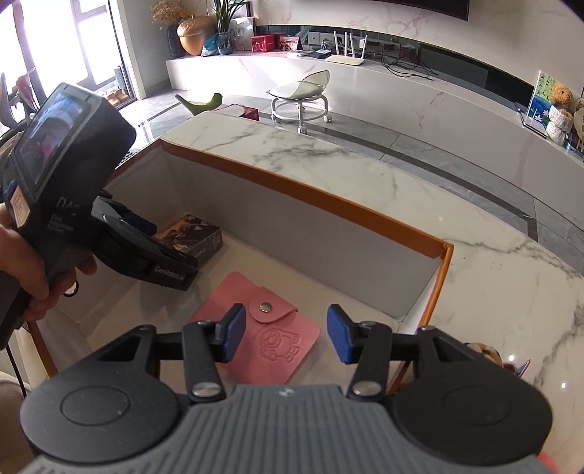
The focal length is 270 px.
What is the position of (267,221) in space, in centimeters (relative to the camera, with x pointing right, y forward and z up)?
(-1.9, 24.7, 2.2)

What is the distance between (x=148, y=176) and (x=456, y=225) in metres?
0.38

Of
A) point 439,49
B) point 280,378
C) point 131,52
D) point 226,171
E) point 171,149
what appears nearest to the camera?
point 280,378

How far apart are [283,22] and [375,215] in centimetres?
188.7

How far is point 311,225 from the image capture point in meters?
0.21

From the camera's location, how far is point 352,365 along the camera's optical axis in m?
0.22

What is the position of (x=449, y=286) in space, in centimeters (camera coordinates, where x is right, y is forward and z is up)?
(17.5, 25.8, -4.4)

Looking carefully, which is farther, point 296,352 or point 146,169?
point 146,169

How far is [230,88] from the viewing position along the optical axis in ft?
5.57

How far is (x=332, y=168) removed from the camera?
395 millimetres

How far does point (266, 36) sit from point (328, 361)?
76.05 inches

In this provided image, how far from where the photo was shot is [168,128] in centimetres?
150.4

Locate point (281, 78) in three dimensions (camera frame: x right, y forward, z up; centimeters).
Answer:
(-4.1, 143.4, 101.0)

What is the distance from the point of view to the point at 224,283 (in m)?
0.25

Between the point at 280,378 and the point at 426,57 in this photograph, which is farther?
the point at 426,57

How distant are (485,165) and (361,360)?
142.4 cm

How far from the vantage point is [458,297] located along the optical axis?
9.78 inches

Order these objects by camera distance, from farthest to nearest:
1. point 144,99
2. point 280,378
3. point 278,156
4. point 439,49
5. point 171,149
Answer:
point 144,99 > point 439,49 > point 278,156 > point 171,149 > point 280,378

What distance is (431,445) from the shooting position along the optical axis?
0.04 m

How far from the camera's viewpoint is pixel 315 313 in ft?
0.82

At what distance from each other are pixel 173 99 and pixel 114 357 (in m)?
2.34

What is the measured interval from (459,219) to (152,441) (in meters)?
0.39

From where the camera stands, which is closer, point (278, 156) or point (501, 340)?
point (501, 340)
